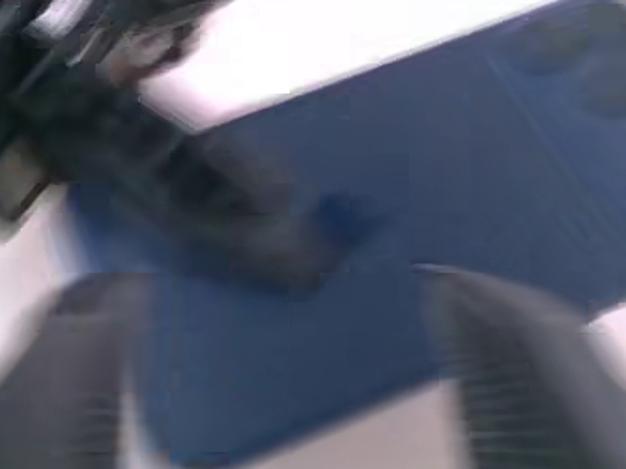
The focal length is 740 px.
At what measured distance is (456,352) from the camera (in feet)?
0.318

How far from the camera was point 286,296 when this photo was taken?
154 millimetres

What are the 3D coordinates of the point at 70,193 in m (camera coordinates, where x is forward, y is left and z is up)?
(0.170, 0.058, 0.010)

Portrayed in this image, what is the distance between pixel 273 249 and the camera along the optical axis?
5.99 inches

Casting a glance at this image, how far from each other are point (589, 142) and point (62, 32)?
12.5 centimetres

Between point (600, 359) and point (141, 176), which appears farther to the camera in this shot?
point (141, 176)

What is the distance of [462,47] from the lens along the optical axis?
0.195 metres

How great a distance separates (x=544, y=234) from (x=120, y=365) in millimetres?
111

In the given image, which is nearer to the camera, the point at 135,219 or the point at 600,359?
the point at 600,359

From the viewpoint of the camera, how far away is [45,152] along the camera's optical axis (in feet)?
0.546

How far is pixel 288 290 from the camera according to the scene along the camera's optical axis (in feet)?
0.506

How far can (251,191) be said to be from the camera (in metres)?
0.155

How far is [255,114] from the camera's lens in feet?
0.587

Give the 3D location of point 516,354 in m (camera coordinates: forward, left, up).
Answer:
(0.081, -0.021, -0.013)

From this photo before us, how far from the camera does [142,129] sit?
159 mm

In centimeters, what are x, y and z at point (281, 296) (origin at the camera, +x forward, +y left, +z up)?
(15.4, 0.7, -1.3)

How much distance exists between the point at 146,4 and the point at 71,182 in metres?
0.053

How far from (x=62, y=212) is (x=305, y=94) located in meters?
0.065

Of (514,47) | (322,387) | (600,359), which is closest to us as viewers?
(600,359)

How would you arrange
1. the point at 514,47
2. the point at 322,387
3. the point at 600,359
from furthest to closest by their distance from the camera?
the point at 514,47, the point at 322,387, the point at 600,359

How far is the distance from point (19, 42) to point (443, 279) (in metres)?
0.114
